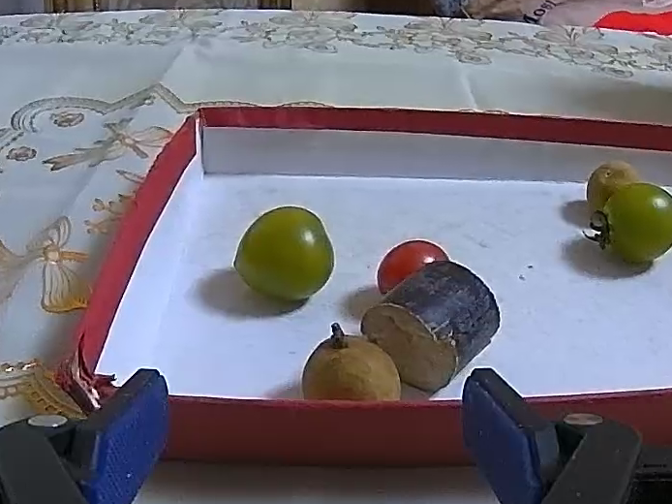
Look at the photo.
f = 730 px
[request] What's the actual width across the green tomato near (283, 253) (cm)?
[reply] About 3.4cm
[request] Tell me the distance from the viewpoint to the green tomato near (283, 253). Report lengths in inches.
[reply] About 10.1in
